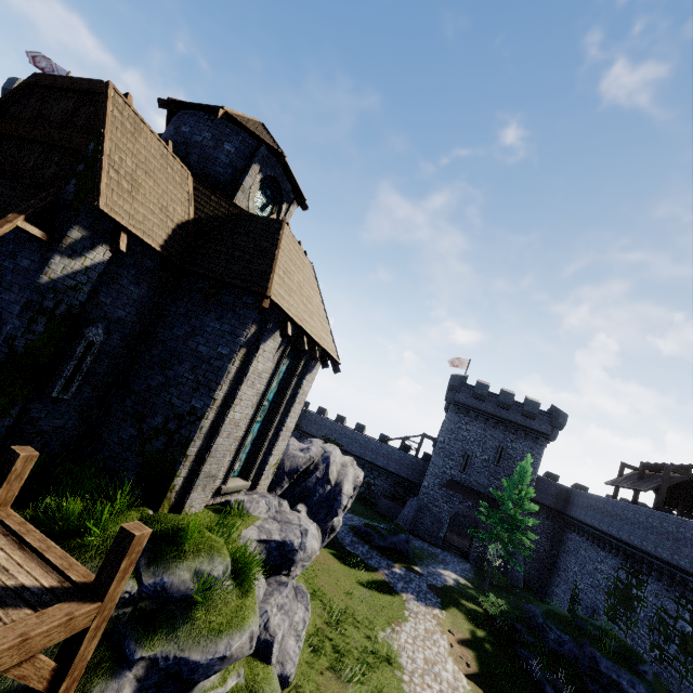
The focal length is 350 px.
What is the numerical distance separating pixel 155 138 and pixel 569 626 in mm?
28764

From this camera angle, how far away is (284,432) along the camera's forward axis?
12.9 meters

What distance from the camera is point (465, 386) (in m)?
37.9

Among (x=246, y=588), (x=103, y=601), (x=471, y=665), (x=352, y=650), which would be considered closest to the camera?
(x=103, y=601)

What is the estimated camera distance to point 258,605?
808 cm

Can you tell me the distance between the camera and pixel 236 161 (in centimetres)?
1239

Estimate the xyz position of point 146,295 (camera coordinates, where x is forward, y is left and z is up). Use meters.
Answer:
(9.52, 5.49, 1.41)

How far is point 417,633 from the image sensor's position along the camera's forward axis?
16391mm

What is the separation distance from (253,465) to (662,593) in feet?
81.3

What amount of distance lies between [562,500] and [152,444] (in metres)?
40.0

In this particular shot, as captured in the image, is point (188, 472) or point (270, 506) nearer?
point (188, 472)

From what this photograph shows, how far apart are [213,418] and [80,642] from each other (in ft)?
15.3

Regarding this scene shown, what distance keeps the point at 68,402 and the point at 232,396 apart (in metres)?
3.84

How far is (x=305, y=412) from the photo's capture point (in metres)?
45.0

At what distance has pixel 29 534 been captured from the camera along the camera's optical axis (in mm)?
5961

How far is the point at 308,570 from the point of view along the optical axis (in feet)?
54.9

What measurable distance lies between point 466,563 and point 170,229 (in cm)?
3623

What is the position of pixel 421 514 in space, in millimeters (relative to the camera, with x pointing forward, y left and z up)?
(35656, -7744, -17327)

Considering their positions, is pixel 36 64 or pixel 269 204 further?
pixel 36 64

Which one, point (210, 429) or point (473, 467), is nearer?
point (210, 429)

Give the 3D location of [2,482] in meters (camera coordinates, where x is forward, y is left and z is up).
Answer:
(6.24, 6.19, -2.45)

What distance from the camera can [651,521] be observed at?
22.0 meters

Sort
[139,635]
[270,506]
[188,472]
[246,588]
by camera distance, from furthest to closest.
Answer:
[270,506] > [188,472] > [246,588] > [139,635]
